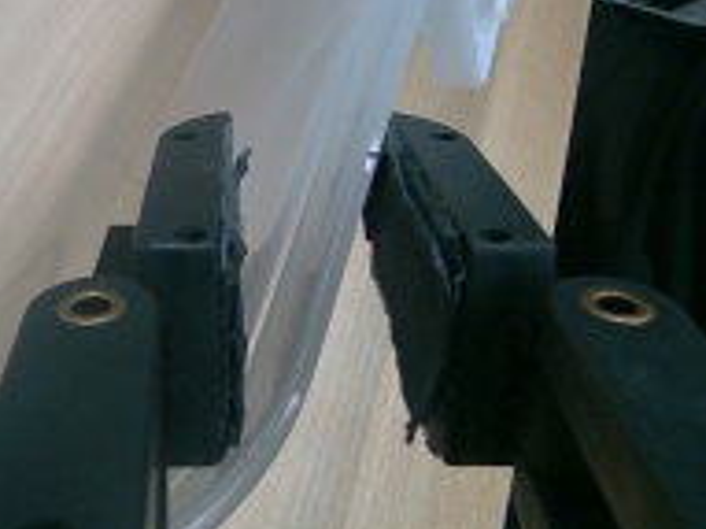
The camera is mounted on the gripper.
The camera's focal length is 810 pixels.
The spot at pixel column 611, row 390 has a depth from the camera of 2.7 in.
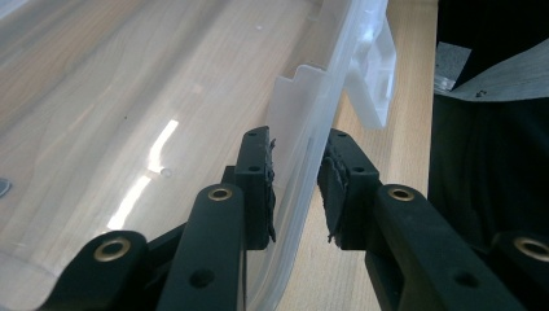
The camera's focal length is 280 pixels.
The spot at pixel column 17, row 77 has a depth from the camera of 7.8 in.
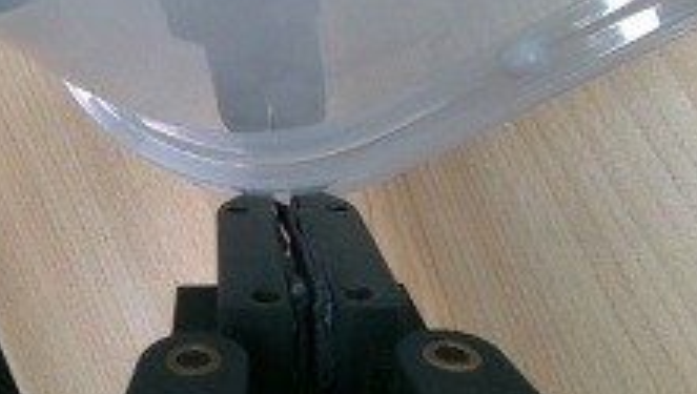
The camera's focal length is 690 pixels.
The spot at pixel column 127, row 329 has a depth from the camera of 8.0 in.
